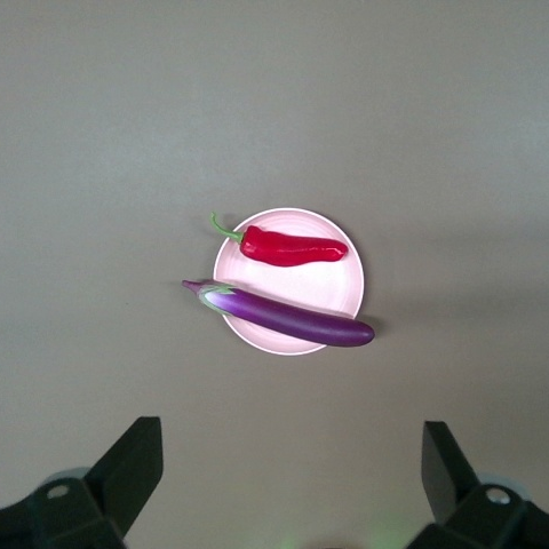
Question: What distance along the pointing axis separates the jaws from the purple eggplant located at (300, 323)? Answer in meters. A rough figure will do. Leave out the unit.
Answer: 0.39

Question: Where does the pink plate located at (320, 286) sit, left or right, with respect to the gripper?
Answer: right

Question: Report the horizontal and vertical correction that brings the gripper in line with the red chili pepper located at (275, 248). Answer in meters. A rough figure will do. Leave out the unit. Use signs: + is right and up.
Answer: [-0.05, 0.07]

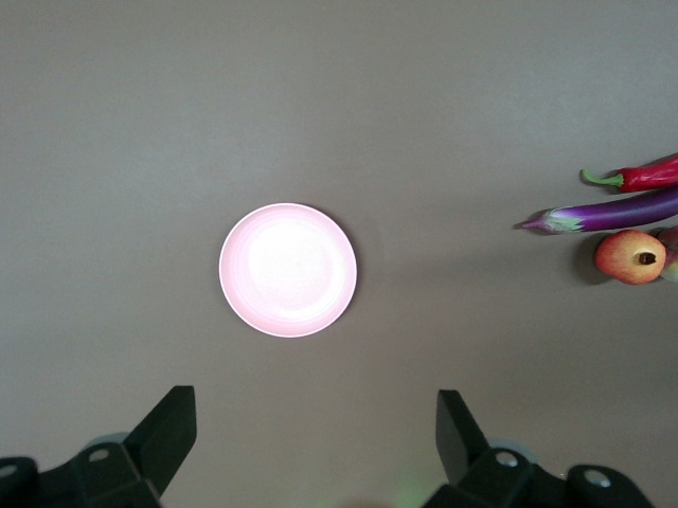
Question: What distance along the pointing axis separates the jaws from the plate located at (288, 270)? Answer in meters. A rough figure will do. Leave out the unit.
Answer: 0.44

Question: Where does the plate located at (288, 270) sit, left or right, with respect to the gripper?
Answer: left

